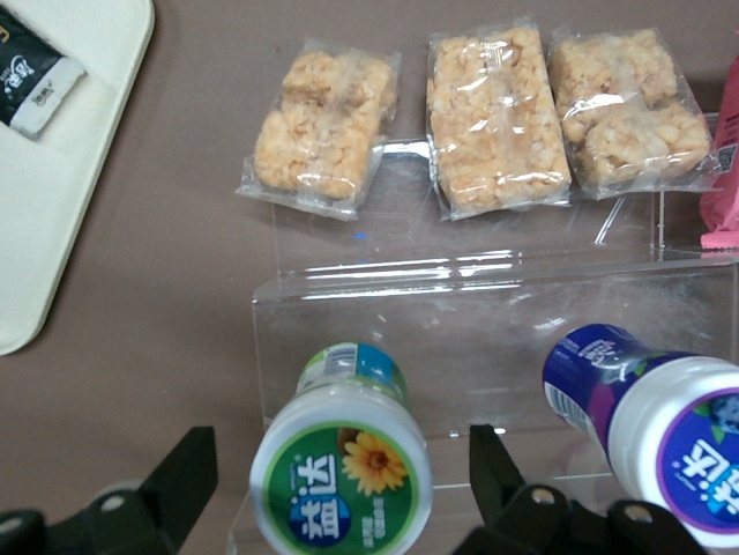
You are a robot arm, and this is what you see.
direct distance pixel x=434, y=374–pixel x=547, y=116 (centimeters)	17.1
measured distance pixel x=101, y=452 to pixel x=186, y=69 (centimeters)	26.1
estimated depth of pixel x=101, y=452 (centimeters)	29.9
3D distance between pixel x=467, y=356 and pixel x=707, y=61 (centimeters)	24.7
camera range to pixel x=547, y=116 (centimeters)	24.3
